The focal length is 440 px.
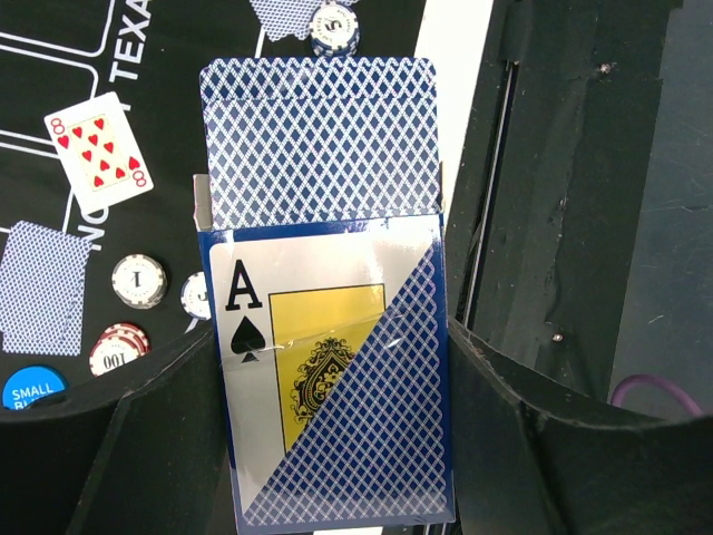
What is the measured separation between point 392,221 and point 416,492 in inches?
3.01

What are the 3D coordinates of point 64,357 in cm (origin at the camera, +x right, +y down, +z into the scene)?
(-24.1, 7.1, 36.1)

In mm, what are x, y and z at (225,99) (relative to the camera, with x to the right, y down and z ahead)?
(-34, -46, 116)

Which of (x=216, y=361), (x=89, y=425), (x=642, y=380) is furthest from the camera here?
(x=642, y=380)

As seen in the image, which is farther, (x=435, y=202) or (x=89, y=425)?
(x=435, y=202)

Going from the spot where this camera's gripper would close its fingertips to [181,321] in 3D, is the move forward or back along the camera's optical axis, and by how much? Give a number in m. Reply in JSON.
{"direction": "forward", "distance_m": 0.217}

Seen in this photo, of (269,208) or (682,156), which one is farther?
(682,156)

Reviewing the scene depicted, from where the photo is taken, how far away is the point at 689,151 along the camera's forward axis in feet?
1.283

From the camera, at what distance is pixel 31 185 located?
0.358m

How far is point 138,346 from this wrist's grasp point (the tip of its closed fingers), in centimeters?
26.9

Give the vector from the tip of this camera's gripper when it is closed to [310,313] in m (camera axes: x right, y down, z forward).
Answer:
(-0.007, -0.006, -0.031)

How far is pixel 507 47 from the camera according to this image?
15.07 inches

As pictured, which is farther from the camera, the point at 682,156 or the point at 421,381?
the point at 682,156

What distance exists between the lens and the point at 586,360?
0.386 meters

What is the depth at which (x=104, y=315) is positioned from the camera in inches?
14.26

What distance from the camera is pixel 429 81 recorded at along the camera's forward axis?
12.2cm

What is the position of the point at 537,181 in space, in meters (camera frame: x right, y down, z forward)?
(0.162, -0.080, 0.384)

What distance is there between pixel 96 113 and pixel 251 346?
34.2 cm

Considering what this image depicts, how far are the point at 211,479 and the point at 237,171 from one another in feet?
0.264

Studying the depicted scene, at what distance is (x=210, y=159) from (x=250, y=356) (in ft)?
0.176

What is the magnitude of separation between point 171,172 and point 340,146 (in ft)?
0.957

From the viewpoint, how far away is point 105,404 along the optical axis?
0.069m

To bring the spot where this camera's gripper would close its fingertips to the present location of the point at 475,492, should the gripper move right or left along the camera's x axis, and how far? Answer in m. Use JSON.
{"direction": "right", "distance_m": 0.032}

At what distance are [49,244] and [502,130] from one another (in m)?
0.397

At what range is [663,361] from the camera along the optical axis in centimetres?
39.1

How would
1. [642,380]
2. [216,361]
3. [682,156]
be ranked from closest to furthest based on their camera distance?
[216,361], [642,380], [682,156]

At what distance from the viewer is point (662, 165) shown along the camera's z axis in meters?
0.390
